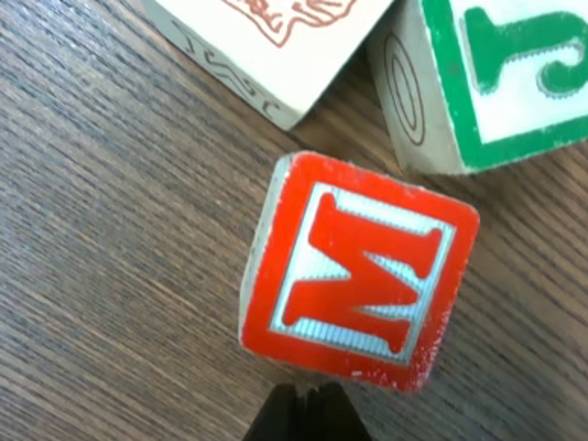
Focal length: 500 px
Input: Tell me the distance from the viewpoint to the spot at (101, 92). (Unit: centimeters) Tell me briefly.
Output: The spot at (101, 92) lies at roughly 9.5 centimeters from the camera.
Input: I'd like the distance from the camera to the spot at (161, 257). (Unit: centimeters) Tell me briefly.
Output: Looking through the camera, the spot at (161, 257) is about 9.9 centimeters away.
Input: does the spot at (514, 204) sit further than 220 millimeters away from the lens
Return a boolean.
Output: false
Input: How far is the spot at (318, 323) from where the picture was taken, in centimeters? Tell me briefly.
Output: From where the picture was taken, the spot at (318, 323) is about 7.1 centimeters away.
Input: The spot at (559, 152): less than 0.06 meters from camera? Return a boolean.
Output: false
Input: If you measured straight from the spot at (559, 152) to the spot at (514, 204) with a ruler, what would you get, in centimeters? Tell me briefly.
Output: A string stretched from the spot at (559, 152) to the spot at (514, 204) would measure 1.5 centimeters.
